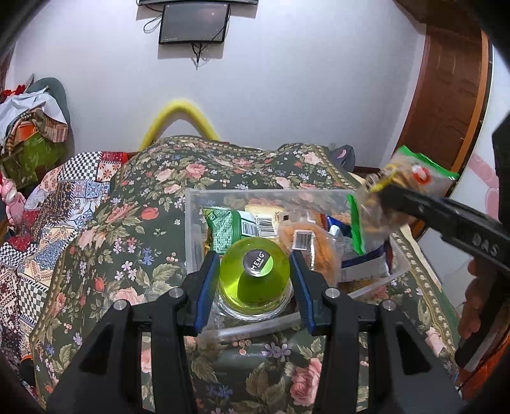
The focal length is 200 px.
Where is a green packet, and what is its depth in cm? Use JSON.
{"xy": [229, 226], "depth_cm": 16.9}
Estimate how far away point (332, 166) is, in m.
0.54
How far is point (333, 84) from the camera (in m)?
1.23
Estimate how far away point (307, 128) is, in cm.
146.3
